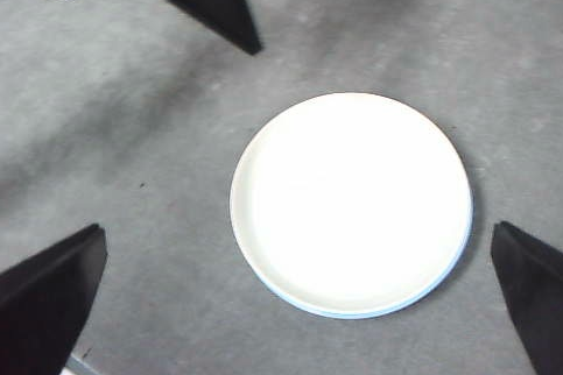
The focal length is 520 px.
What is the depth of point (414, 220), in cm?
45.8
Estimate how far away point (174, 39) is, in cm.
65.2
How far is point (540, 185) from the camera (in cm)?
45.8
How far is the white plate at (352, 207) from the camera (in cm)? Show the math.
Physical span ≈ 20.9 cm
Edge pixels: (231, 205), (471, 205)
Apparent span = 471 − 231 = 240 px
Depth = focal length × physical span / apparent span = 520 × 20.9 / 240 = 45.3 cm
